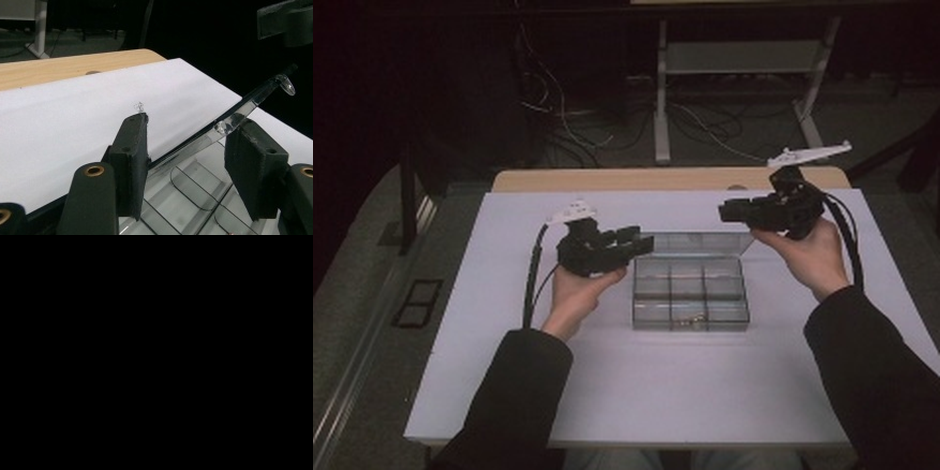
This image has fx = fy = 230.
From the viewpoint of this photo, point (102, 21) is 2.3 meters away.
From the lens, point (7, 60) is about 1.5 meters away.
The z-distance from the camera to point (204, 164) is 0.3 meters.
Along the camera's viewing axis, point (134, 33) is 1.5 meters out.
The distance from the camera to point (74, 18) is 2.1 meters.
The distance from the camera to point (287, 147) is 0.4 meters.
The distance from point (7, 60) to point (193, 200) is 1.7 meters.
